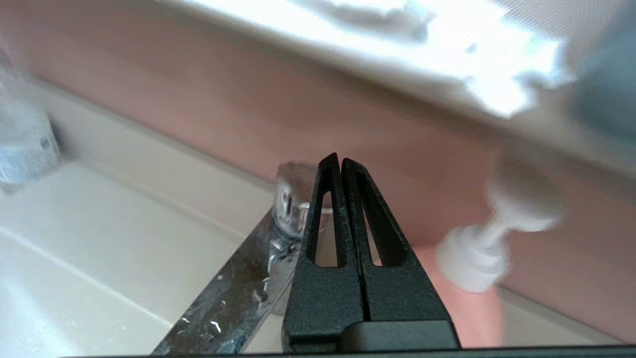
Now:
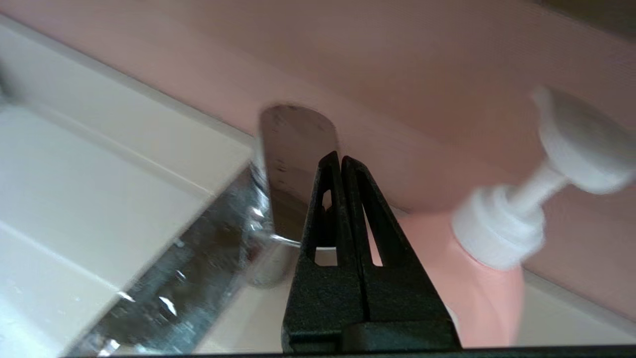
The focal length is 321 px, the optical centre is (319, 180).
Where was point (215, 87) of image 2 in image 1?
[241, 144]
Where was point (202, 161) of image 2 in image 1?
[229, 204]
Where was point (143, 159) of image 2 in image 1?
[177, 203]
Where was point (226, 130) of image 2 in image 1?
[250, 178]
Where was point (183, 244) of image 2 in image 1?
[221, 278]
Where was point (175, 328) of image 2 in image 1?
[221, 343]
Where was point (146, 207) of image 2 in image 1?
[181, 246]
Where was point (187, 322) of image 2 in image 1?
[229, 339]
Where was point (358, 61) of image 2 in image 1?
[358, 124]
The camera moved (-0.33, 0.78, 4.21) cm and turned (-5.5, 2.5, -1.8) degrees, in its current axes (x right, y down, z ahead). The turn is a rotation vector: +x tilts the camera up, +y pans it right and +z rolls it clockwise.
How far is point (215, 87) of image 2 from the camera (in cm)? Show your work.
Same point in image 1: (241, 144)
Lens distortion: small
Corrected for the turn = (241, 144) rotated by (5.5, -2.5, 1.8) degrees = (226, 109)
Parallax in y = 109 - 87 = 22 px
Pixels from centre = 109 - 180 = -71 px
Depth = (focal length × move down - pixels from centre × move ahead) / parallax = (321 × 0.78 - (-71) × 4.21) / 22 = (250.38 - (-298.91)) / 22 = 549.29 / 22 = 25.0 cm
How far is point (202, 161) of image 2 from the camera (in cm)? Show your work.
Same point in image 1: (229, 204)
Lens distortion: small
Corrected for the turn = (229, 204) rotated by (5.5, -2.5, 1.8) degrees = (214, 170)
Parallax in x = 214 - 202 = 12 px
Pixels from centre = 214 - 319 = -105 px
Depth = (focal length × move right - pixels from centre × move ahead) / parallax = (321 × (-0.33) - (-105) × 4.21) / 12 = (-105.93 - (-442.05)) / 12 = 336.12 / 12 = 28.0 cm
